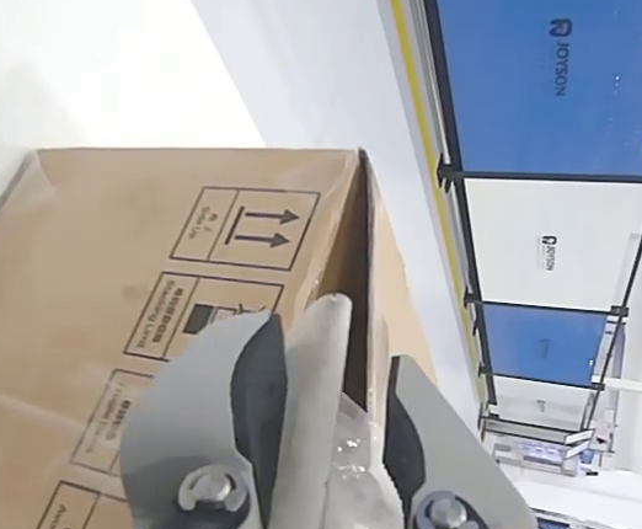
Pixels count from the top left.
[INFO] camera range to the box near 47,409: 0.186m
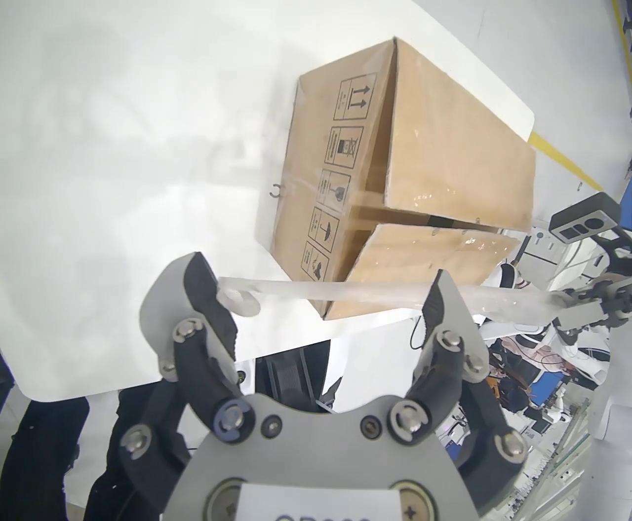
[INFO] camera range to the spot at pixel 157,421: 0.070m
